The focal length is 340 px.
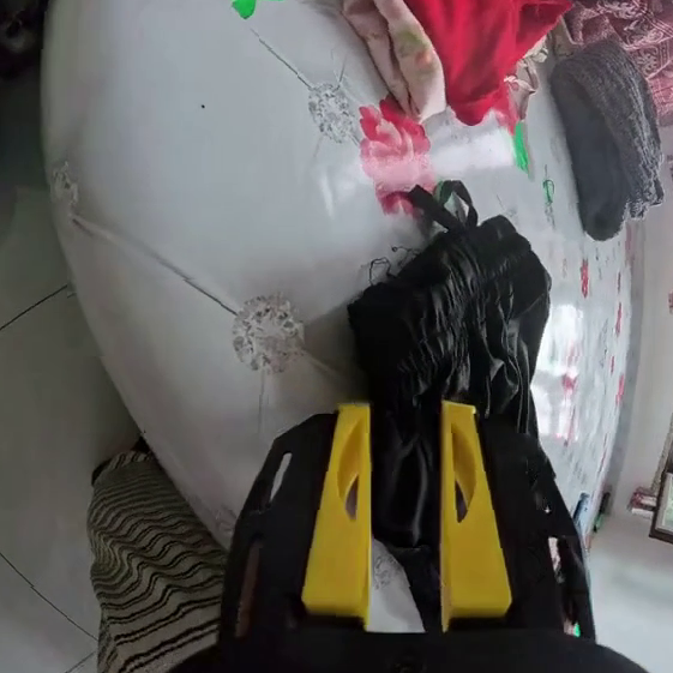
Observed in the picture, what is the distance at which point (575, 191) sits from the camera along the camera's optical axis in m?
0.383

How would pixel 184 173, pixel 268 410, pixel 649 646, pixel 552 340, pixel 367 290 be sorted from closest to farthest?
pixel 184 173 → pixel 268 410 → pixel 367 290 → pixel 552 340 → pixel 649 646

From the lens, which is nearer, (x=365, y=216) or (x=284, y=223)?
(x=284, y=223)

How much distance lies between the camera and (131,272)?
0.098 m

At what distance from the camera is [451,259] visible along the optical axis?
15.4cm

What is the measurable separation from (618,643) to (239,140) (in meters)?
2.175

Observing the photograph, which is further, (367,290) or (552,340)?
(552,340)

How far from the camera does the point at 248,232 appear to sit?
0.114 meters

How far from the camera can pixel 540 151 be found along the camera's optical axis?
28.8cm

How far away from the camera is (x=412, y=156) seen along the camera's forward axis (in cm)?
16.8

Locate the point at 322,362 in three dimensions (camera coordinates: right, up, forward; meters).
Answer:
(-0.006, -0.010, 0.135)

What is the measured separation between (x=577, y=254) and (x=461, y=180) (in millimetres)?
334

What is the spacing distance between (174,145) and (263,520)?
0.113 meters

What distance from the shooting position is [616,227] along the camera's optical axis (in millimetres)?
386

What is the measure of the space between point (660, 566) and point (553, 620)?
2.263 m

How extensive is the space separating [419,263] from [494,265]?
4.6 cm

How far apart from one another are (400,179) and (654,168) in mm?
468

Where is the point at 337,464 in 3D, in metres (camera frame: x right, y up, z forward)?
(-0.001, -0.035, 0.089)

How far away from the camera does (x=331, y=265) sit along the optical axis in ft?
0.450

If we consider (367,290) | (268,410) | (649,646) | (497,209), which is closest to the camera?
(268,410)

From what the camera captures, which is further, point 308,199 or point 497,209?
point 497,209

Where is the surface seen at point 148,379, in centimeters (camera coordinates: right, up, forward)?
(-5.9, -1.1, 9.8)

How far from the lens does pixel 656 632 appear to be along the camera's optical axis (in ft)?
2.188
